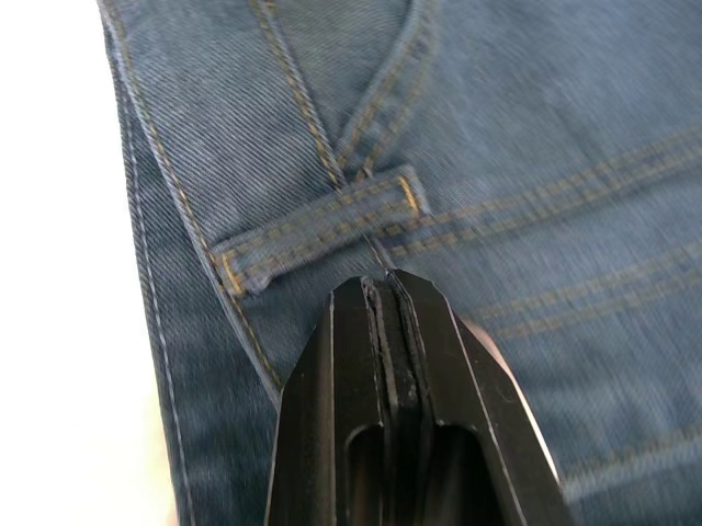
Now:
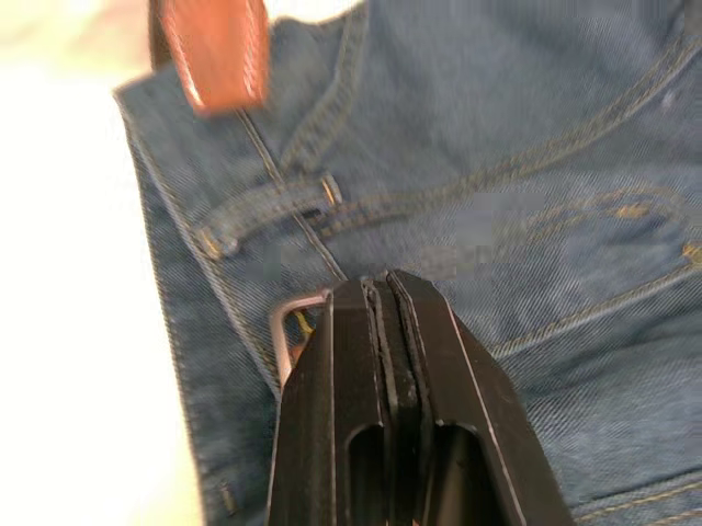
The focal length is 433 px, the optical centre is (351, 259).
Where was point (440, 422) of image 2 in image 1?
on the gripper
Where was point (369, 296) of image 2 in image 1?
on the gripper
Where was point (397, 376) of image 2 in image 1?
on the gripper
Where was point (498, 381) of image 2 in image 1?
on the gripper
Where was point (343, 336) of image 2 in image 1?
on the gripper
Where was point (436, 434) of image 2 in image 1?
on the gripper
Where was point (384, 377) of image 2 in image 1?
on the gripper
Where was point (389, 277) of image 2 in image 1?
on the gripper
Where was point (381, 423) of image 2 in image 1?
on the gripper
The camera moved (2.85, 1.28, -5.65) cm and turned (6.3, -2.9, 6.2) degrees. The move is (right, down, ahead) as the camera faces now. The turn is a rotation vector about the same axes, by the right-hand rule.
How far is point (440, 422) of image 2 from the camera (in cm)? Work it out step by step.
Same point in image 1: it moves with the camera, so can't triangulate
Estimated depth ≈ 5.5 cm
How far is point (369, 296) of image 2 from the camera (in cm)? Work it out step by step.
Same point in image 1: it moves with the camera, so can't triangulate
Estimated depth ≈ 7.7 cm
